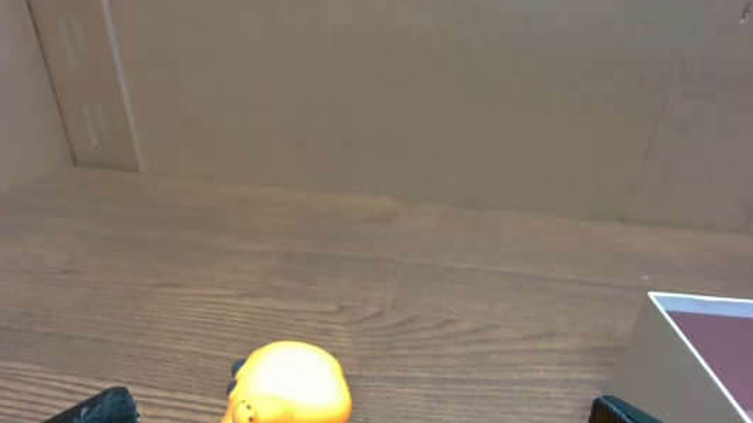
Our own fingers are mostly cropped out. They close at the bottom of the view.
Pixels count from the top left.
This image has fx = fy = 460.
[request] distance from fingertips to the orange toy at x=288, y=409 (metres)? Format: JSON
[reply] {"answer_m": 0.15}
